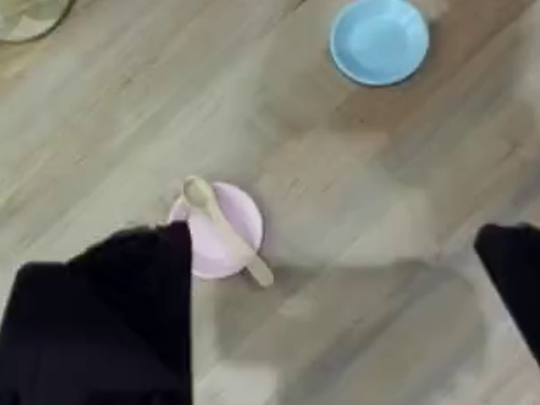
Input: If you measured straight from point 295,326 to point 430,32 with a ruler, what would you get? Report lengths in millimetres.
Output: Estimated: 267 mm.
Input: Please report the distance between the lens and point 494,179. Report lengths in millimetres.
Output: Roughly 517 mm from the viewpoint.
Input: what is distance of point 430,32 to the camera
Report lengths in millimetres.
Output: Maybe 541 mm.
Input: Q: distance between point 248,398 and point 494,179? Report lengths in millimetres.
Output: Somewhere around 257 mm.
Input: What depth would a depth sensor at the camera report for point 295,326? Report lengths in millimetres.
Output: Looks like 504 mm.
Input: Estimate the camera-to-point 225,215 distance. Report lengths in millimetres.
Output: Maybe 517 mm.
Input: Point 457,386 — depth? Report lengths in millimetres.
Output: I'd say 491 mm.
